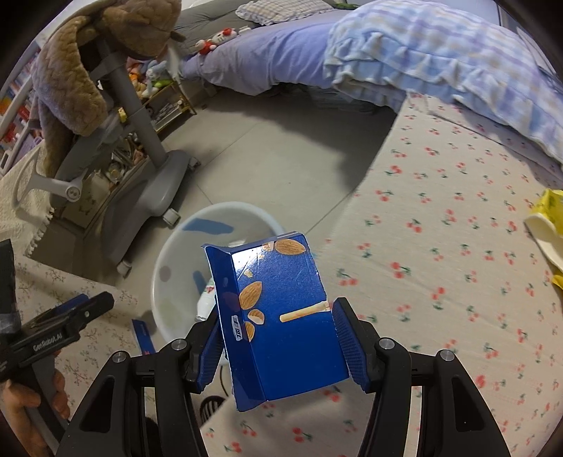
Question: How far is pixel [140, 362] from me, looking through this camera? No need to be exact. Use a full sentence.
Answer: Pixel [140, 362] lies at roughly 63 mm from the camera.

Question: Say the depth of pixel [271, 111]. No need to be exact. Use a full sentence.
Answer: The depth of pixel [271, 111] is 892 mm.

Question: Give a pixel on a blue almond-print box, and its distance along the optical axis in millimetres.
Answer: [282, 316], 99 mm

